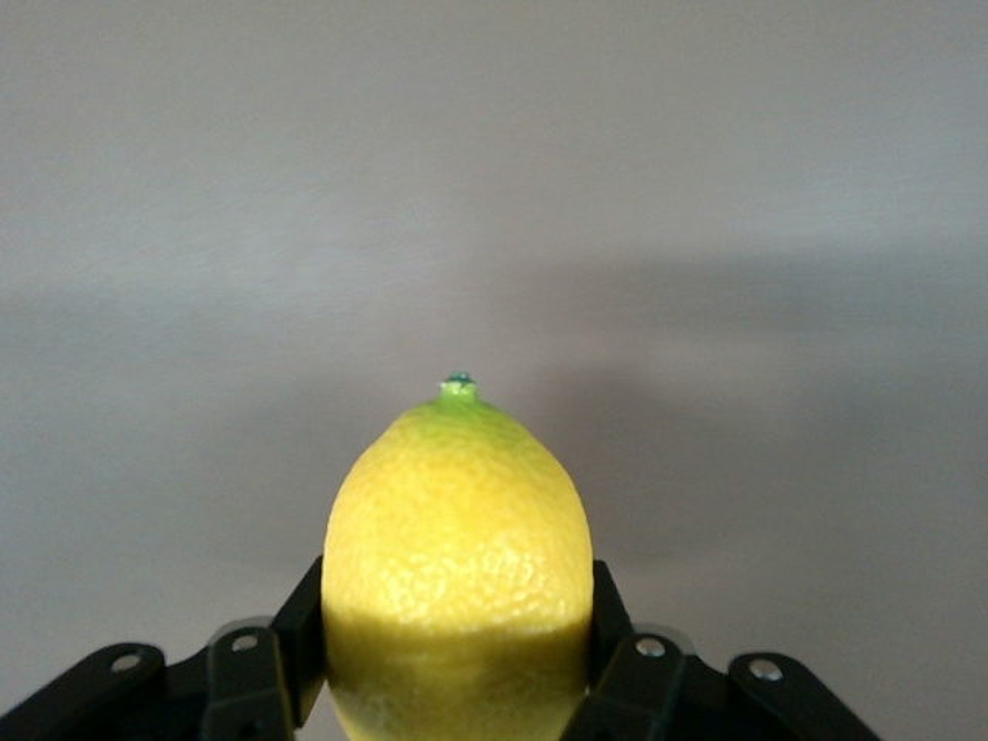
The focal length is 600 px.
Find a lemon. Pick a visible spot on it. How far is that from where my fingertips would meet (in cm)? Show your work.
Where the fingertips would meet: at (461, 603), depth: about 16.4 cm
Lemon: at (457, 564), depth: about 11.3 cm
Forward = object depth - fingertip depth = 11.3 - 16.4 = -5.1 cm
Right of the fingertips: about 0.3 cm
Down from the fingertips: about -2.7 cm
Distance = sqrt(forward^2 + right^2 + down^2) = sqrt((-5.1)^2 + 0.3^2 + (-2.7)^2) = 5.8 cm
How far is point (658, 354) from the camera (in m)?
0.244
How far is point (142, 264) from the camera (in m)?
0.244
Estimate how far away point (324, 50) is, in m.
0.229
